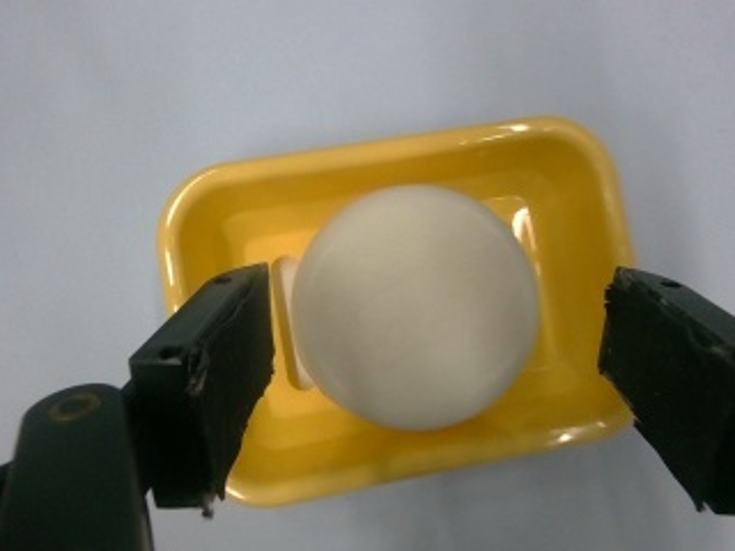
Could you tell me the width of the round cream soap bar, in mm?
62
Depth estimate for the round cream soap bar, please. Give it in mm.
124
